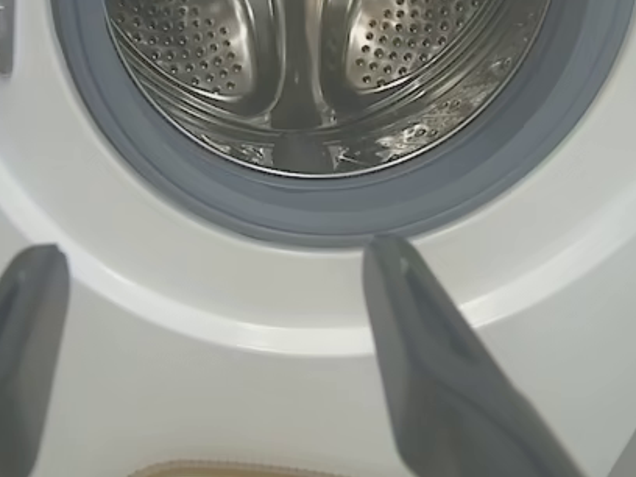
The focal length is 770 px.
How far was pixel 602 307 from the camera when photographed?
1.732ft

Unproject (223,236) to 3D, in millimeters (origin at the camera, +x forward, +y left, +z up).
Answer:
(490, 61, 1)

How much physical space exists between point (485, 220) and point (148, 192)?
0.697 feet

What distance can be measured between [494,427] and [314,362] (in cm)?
45.7

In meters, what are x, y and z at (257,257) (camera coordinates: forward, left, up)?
(0.502, 0.040, -0.013)

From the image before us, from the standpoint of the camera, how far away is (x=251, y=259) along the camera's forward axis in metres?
0.50

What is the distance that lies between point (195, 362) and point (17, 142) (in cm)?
18.8

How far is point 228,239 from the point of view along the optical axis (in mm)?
491

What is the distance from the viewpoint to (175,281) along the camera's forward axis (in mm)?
503

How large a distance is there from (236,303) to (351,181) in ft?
0.36

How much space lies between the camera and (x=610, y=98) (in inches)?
18.20

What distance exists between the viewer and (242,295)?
1.690 ft

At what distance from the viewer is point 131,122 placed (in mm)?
434

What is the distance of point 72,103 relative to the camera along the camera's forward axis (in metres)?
0.42

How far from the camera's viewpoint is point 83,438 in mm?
553

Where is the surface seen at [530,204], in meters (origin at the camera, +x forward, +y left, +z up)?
(0.500, -0.131, 0.022)
